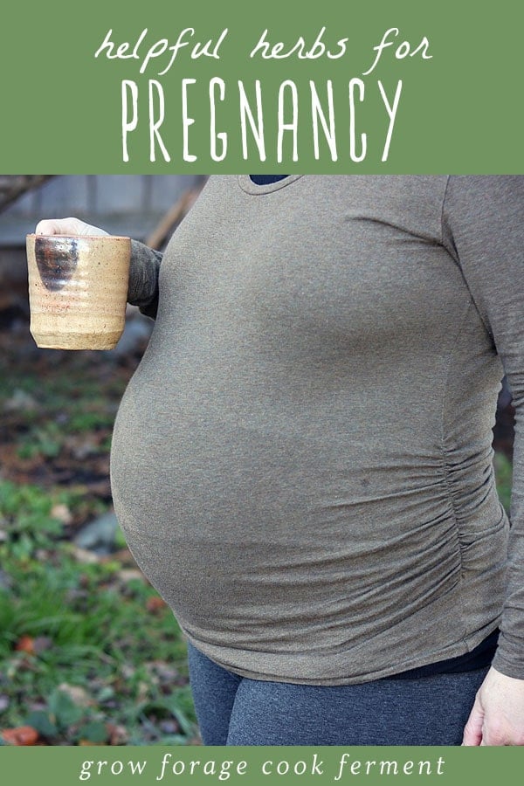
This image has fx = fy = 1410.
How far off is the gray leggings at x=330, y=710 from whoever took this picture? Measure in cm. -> about 123.5 cm
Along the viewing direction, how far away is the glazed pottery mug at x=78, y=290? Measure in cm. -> about 129.5 cm
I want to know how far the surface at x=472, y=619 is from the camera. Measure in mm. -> about 1243 mm
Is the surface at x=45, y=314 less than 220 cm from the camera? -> yes
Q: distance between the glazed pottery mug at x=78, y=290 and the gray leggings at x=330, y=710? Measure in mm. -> about 440 mm
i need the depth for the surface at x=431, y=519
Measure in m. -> about 1.222 m
